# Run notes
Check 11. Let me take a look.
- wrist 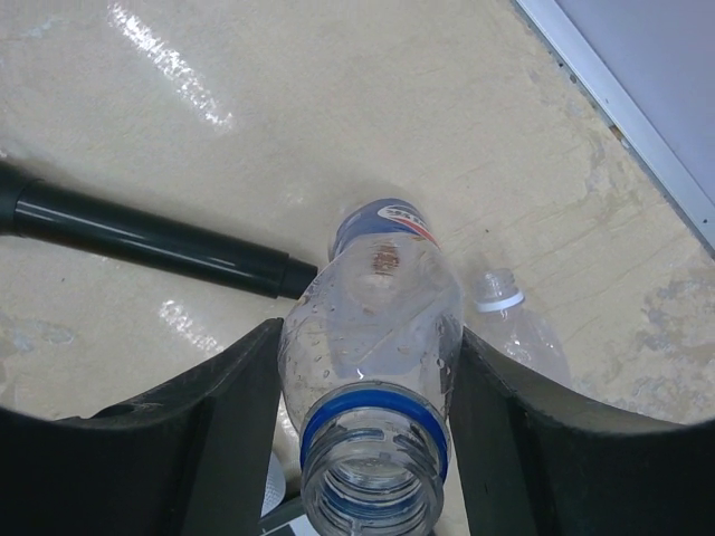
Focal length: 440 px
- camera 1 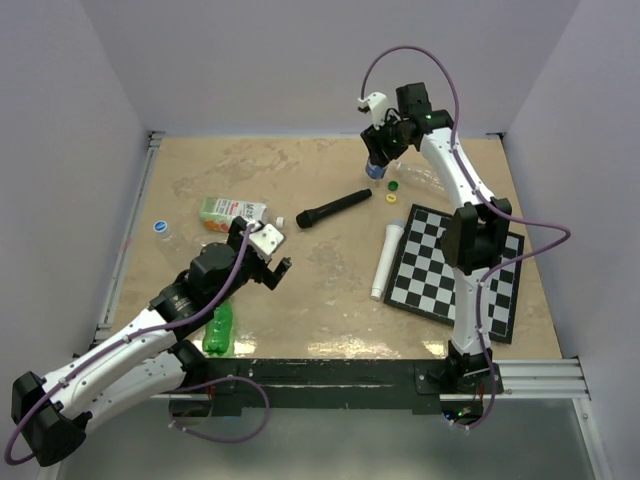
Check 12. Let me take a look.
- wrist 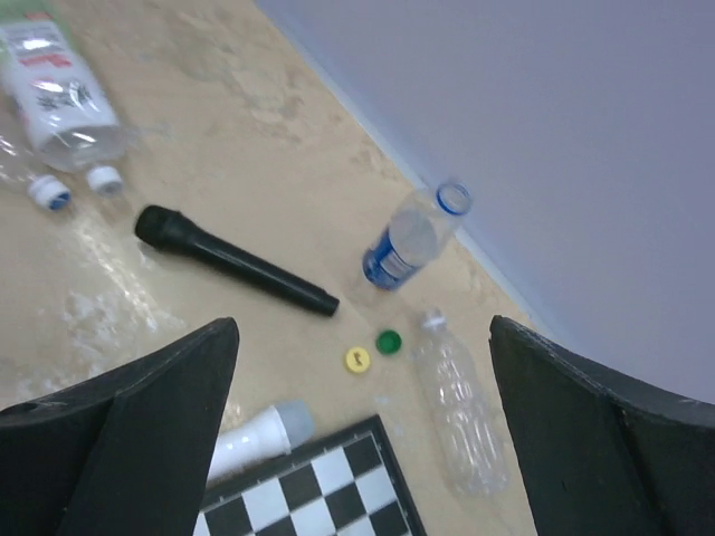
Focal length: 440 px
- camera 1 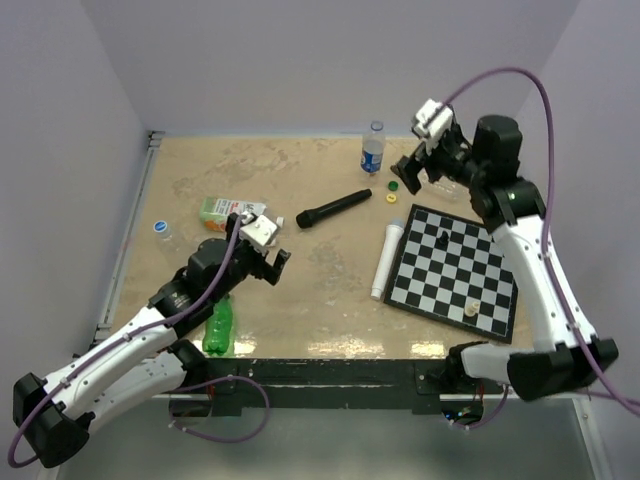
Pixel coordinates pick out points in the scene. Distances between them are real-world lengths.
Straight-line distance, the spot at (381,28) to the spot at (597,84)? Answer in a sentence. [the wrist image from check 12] I'd say 0.287 m.
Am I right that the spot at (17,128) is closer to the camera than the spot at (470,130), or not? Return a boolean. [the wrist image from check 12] True
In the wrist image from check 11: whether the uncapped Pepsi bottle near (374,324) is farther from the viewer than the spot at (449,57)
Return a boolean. False
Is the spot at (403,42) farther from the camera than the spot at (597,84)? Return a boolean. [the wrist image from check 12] True
